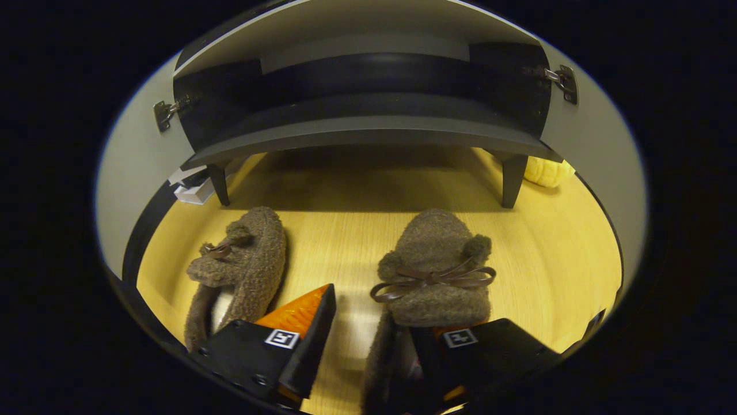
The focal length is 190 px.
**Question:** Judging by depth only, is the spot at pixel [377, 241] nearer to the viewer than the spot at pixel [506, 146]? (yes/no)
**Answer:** no

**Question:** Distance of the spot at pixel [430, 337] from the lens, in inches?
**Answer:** 2.7

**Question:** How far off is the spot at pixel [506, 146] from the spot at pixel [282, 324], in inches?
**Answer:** 9.1

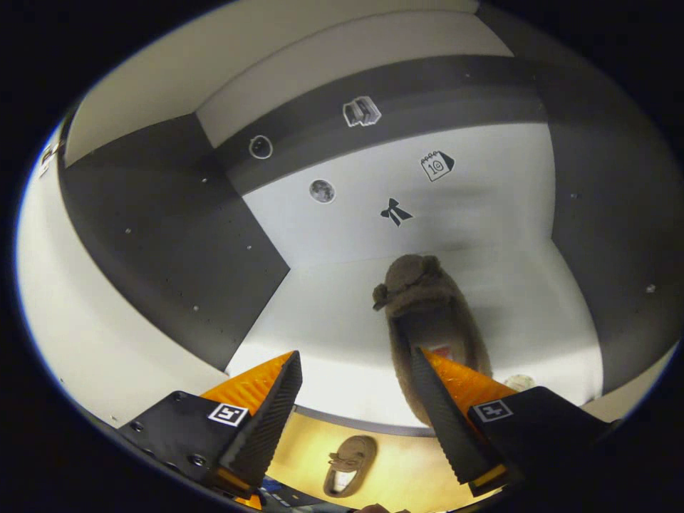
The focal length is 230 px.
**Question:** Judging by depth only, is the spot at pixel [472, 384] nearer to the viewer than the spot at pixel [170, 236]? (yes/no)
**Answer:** yes

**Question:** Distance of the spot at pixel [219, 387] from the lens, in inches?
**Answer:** 3.3

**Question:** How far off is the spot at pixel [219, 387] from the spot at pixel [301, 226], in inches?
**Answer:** 13.1

